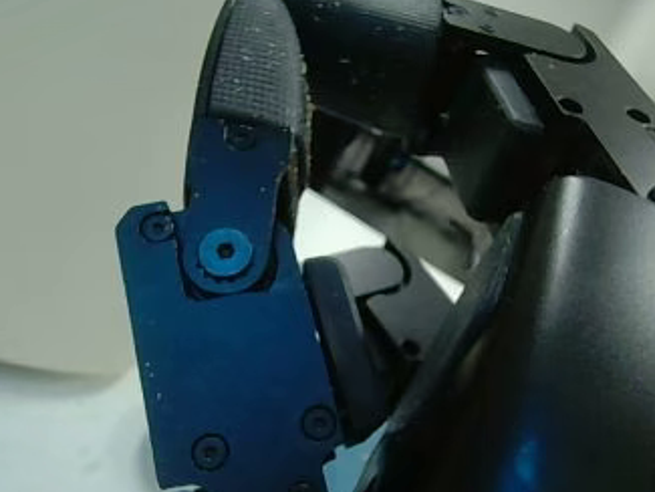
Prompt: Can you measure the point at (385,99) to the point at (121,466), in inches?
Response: 6.7 inches

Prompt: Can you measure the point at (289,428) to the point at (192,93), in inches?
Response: 5.8 inches

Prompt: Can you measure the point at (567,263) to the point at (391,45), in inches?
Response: 2.2 inches

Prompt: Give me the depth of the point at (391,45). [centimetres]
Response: 10.5 centimetres

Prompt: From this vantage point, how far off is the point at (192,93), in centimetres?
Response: 19.6 centimetres

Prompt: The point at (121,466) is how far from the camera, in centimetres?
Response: 21.3 centimetres

